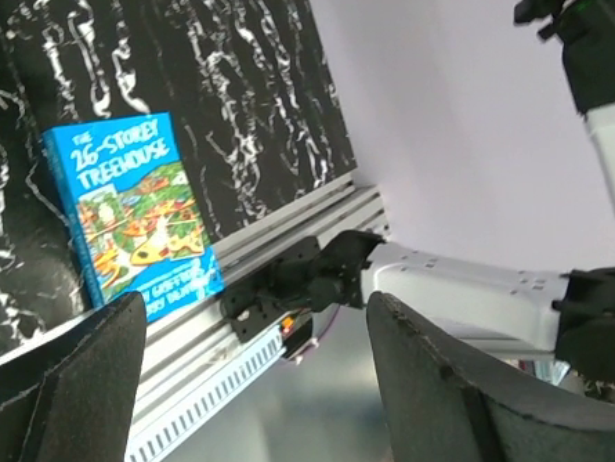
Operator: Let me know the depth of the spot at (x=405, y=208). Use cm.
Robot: 92.0cm
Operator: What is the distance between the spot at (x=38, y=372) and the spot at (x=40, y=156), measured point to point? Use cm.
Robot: 44.2cm
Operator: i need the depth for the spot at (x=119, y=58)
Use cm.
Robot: 54.8cm
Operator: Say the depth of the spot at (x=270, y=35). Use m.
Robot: 0.753m
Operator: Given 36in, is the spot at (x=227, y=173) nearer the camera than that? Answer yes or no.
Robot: yes
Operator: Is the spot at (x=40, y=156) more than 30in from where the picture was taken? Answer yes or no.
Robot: no
